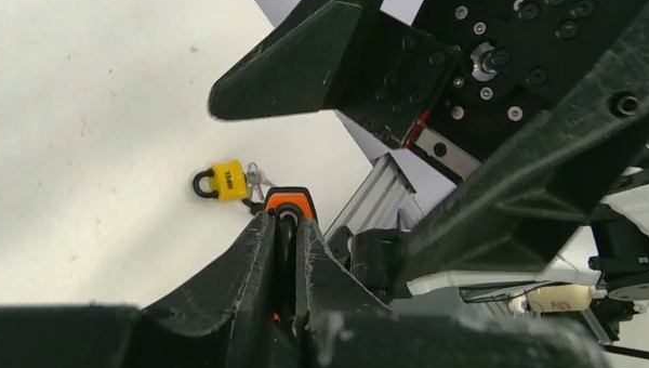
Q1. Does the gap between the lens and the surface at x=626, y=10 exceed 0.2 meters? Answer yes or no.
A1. No.

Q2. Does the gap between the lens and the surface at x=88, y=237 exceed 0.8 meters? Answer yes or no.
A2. No.

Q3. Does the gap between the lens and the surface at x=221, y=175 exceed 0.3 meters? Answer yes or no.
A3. Yes.

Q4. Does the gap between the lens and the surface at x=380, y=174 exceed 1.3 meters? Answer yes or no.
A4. No.

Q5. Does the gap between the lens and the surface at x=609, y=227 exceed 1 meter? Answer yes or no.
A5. No.

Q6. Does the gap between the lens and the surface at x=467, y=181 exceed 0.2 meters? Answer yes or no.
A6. No.

